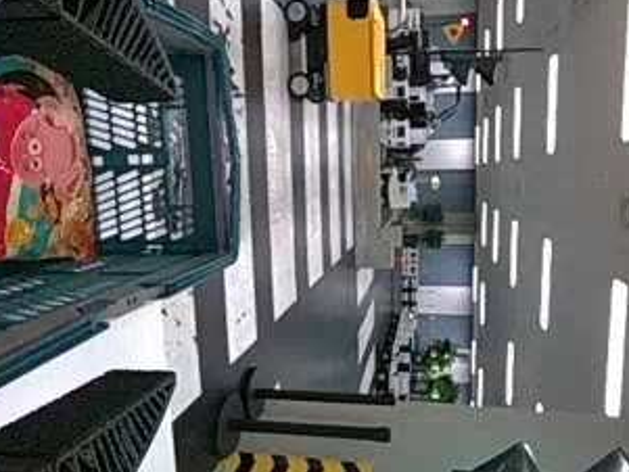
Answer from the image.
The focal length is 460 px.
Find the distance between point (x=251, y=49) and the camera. around 280.7 cm
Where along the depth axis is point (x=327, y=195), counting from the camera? around 479.8 cm
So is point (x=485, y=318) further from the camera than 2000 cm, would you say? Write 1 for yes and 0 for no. 0
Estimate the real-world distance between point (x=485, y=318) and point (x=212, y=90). around 1205.4 cm
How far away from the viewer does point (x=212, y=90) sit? around 40.7 cm
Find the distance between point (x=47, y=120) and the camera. around 32.5 cm
